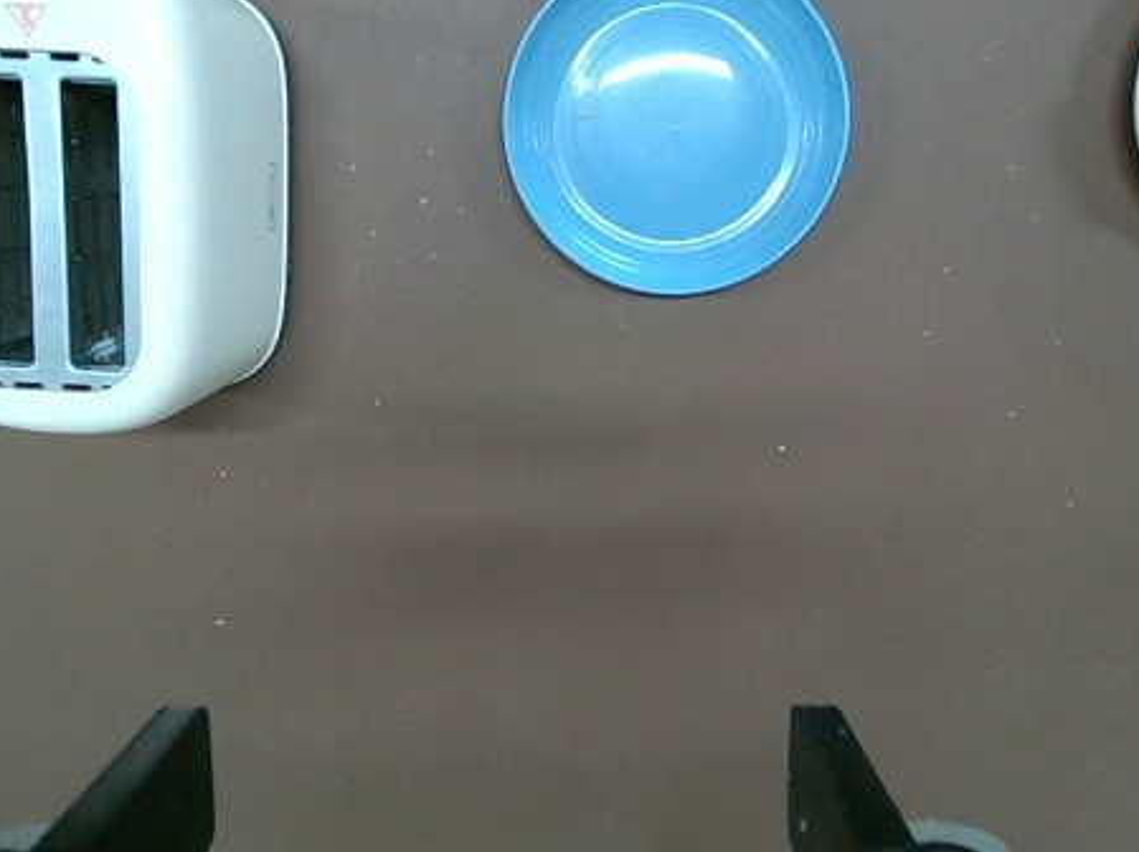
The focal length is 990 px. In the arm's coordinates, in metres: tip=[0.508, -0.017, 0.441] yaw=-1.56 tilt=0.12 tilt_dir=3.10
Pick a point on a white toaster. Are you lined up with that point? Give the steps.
White toaster: pixel (92, 97)
Going straight down, the gripper lands at: (554, 307)
Offset right in the picture ≈ -0.207 m
Offset up in the picture ≈ 0.125 m
Picture right, in the arm's axes = (cos(yaw), sin(yaw)) = (cos(-1.56), sin(-1.56)) = (0.011, -1.000)
Picture up, in the arm's axes = (-sin(yaw), cos(yaw)) = (1.000, 0.011)
Move = offset right × picture right + offset up × picture up = -0.207 × (0.011, -1.000) + 0.125 × (1.000, 0.011) = (0.123, 0.208) m
Target = tip + move = (0.508, -0.017) + (0.123, 0.208) = (0.631, 0.191) m
Distance to move = √(0.123² + 0.208²) = 0.242 m
Lined up (within 0.02 m)? 0.242 ≥ 0.02, so no
